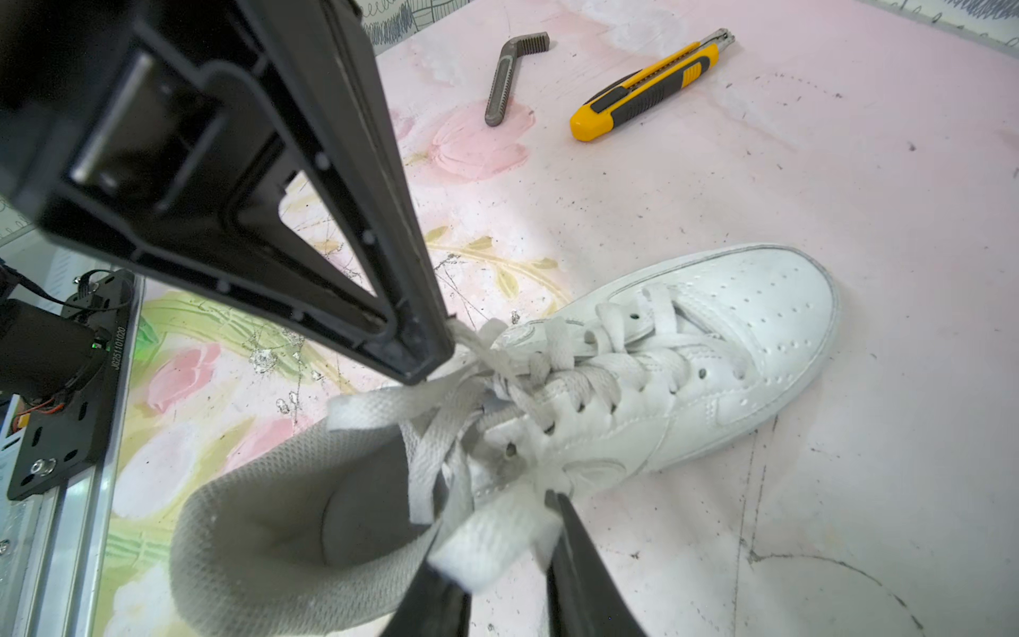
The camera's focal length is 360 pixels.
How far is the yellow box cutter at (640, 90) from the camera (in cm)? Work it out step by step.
Physical size: about 15.9 cm
Edge pixels: (571, 129), (734, 38)
Apparent size = sqrt((734 - 571)^2 + (129 - 38)^2) = 187 px
Distance from the camera = focal length * physical size / apparent size = 360 * 15.9 / 187 = 30.6 cm
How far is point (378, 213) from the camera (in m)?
0.072
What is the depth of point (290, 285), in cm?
8.3
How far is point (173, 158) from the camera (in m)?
0.070
